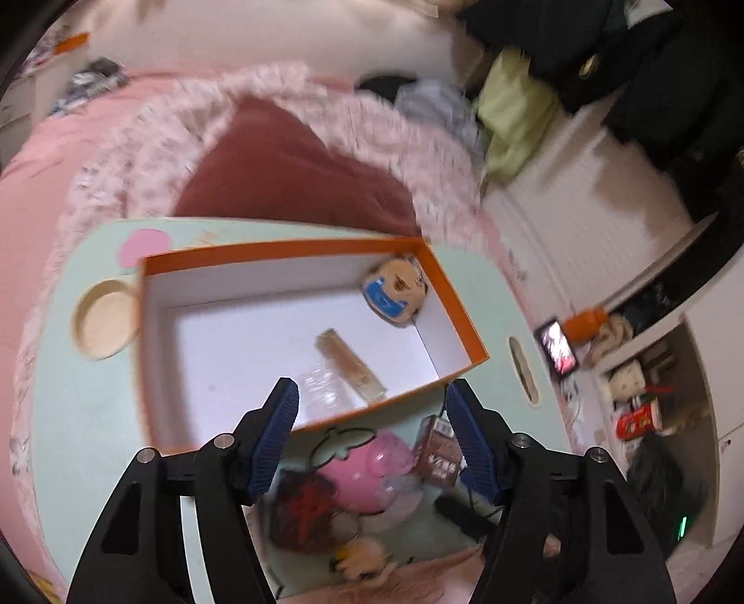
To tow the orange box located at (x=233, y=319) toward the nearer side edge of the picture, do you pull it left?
yes
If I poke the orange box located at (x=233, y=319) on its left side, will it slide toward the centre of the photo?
yes
